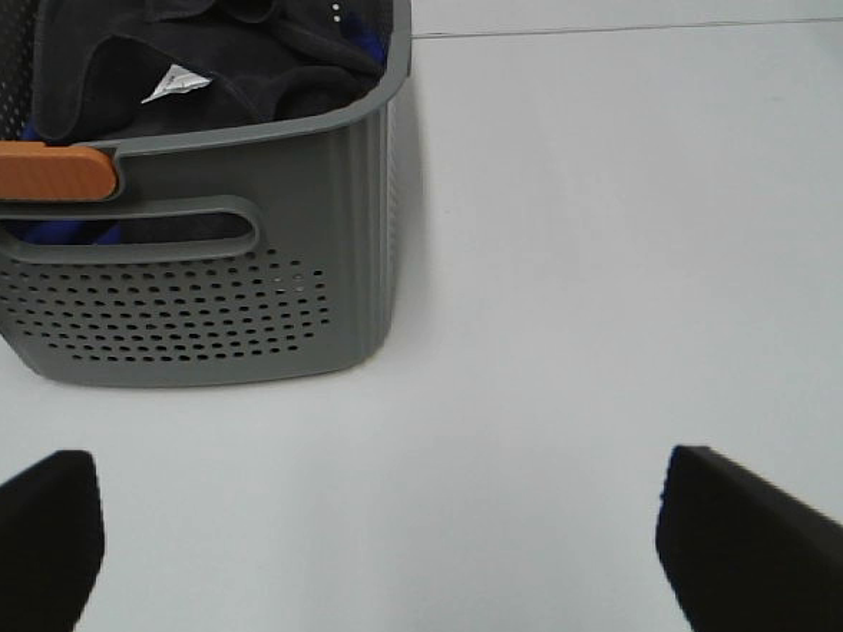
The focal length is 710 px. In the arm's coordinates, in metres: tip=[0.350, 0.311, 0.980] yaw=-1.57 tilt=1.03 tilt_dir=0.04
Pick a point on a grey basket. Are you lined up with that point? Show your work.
Grey basket: at (199, 307)
Spot straight below the gripper: below the picture
Offset right in the picture ≈ -0.100 m
Offset up in the picture ≈ 0.180 m
Picture right, in the arm's axes = (cos(yaw), sin(yaw)) = (cos(-1.57), sin(-1.57)) = (0.001, -1.000)
Picture up, in the arm's axes = (-sin(yaw), cos(yaw)) = (1.000, 0.001)
Move = offset right × picture right + offset up × picture up = -0.100 × (0.001, -1.000) + 0.180 × (1.000, 0.001) = (0.180, 0.100) m
Target = tip + move = (0.350, 0.311) + (0.180, 0.100) = (0.530, 0.411) m
Length of the move = √(0.180² + 0.100²) = 0.206 m
Lined up (within 0.02 m)? 0.206 ≥ 0.02, so no
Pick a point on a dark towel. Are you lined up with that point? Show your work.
Dark towel: at (214, 59)
Spot straight below the gripper: below the picture
Offset right in the picture ≈ -0.115 m
Offset up in the picture ≈ 0.372 m
Picture right, in the arm's axes = (cos(yaw), sin(yaw)) = (cos(-1.57), sin(-1.57)) = (0.001, -1.000)
Picture up, in the arm's axes = (-sin(yaw), cos(yaw)) = (1.000, 0.001)
Move = offset right × picture right + offset up × picture up = -0.115 × (0.001, -1.000) + 0.372 × (1.000, 0.001) = (0.372, 0.115) m
Target = tip + move = (0.350, 0.311) + (0.372, 0.115) = (0.722, 0.426) m
Length of the move = √(0.372² + 0.115²) = 0.389 m
Lined up (within 0.02 m)? 0.389 ≥ 0.02, so no
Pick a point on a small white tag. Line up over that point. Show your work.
Small white tag: at (177, 80)
Spot straight below the gripper: below the picture
Offset right in the picture ≈ -0.125 m
Offset up in the picture ≈ 0.317 m
Picture right, in the arm's axes = (cos(yaw), sin(yaw)) = (cos(-1.57), sin(-1.57)) = (0.001, -1.000)
Picture up, in the arm's axes = (-sin(yaw), cos(yaw)) = (1.000, 0.001)
Move = offset right × picture right + offset up × picture up = -0.125 × (0.001, -1.000) + 0.317 × (1.000, 0.001) = (0.317, 0.125) m
Target = tip + move = (0.350, 0.311) + (0.317, 0.125) = (0.667, 0.436) m
Length of the move = √(0.317² + 0.125²) = 0.341 m
Lined up to begin with (within 0.02 m)? 0.341 ≥ 0.02, so no
